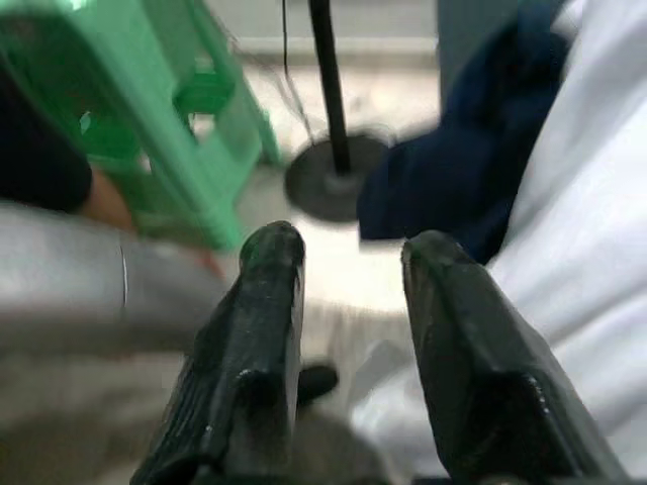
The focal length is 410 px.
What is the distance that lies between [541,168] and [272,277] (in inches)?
5.44

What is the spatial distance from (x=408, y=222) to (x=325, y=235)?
687 millimetres

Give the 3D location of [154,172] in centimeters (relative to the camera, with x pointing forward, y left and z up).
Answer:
(78.4, 32.8, 12.9)

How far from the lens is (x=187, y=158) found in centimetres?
77.0

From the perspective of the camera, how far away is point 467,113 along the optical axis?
0.847ft

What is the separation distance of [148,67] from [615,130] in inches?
27.78

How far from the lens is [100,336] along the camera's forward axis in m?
0.314

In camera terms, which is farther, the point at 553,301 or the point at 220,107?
the point at 220,107

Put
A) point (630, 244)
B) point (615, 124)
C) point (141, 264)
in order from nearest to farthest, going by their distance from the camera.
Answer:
1. point (630, 244)
2. point (615, 124)
3. point (141, 264)

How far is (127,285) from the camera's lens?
0.319 m

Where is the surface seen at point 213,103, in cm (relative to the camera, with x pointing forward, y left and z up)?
(89.3, 24.1, 29.8)

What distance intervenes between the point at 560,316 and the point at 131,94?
0.710m

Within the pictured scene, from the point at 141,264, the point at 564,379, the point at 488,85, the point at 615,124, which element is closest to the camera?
the point at 564,379

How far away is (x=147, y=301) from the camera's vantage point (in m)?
0.330

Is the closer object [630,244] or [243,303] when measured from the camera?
[243,303]

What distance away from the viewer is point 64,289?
0.287 meters

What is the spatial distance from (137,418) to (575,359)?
2.954ft

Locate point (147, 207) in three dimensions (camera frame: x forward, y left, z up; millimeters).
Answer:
(895, 389, 68)

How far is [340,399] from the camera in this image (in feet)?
2.508

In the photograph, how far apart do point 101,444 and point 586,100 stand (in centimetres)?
97.3

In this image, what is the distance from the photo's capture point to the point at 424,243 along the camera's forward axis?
92 millimetres

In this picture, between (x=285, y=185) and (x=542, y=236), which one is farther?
(x=285, y=185)

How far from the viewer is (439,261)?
80 millimetres
